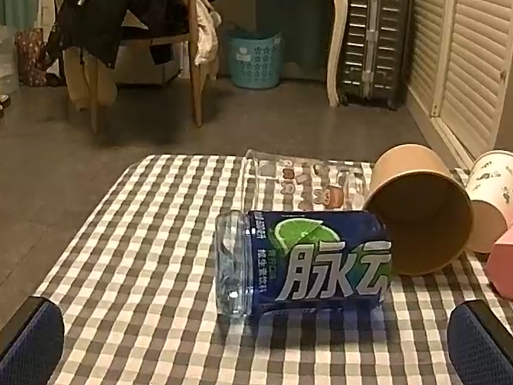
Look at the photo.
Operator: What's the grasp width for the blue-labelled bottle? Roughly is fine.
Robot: ~6 centimeters
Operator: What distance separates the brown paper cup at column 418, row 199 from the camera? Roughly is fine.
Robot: ~38 centimeters
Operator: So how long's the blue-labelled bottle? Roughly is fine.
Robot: ~11 centimeters
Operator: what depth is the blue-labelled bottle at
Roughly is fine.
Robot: ~28 centimeters
